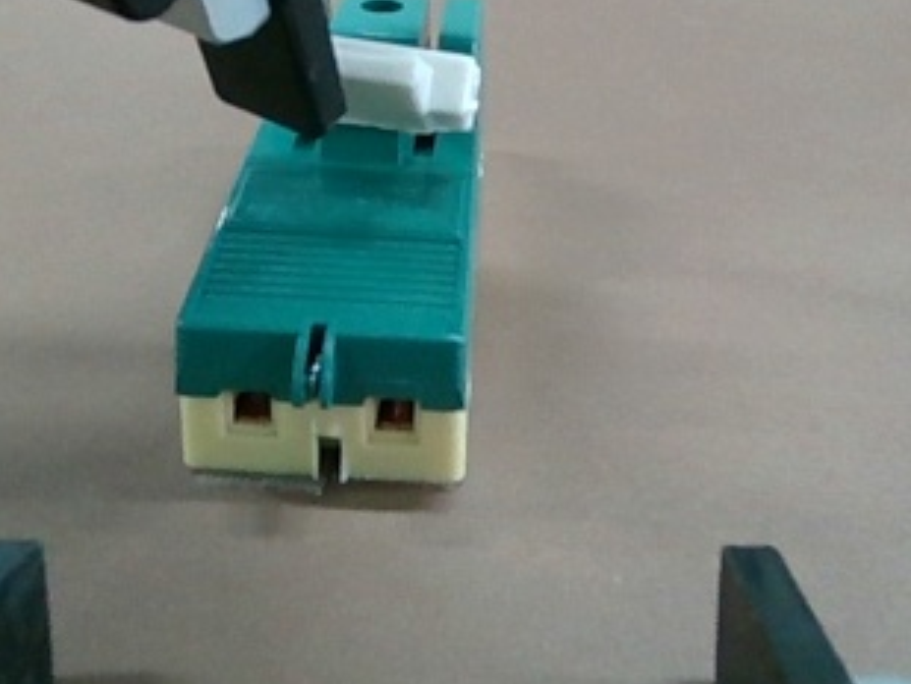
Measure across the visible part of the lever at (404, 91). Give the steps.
Actual size: about 1.5 cm
Opposite edges: (400, 129), (410, 44)
Size in pixels = sqrt((410 - 400)^2 + (129 - 44)^2) = 86 px
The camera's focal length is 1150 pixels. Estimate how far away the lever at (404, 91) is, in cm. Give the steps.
Depth = focal length * actual size / size in pixels = 1150 * 1.5 / 86 = 20.1 cm
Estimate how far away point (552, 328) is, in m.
0.217
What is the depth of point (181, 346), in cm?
16.7
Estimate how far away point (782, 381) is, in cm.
20.4
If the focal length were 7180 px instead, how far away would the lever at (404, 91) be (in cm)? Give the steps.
Depth = focal length * actual size / size in pixels = 7180 * 1.5 / 86 = 125.2 cm
